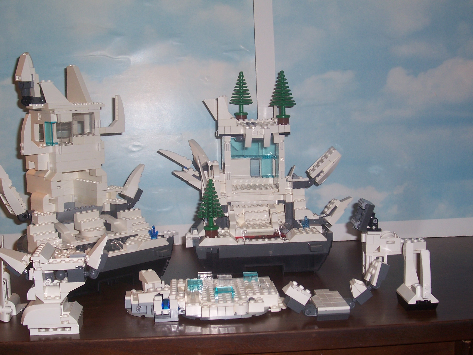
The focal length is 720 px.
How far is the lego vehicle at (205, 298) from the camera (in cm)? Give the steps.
Endpoints: (124, 295), (282, 300)
Real size: about 16.8 cm
Size in pixels = sqrt((282 - 124)^2 + (300 - 295)^2) = 158 px
Depth = focal length * real size / size in pixels = 720 * 16.8 / 158 = 76.6 cm
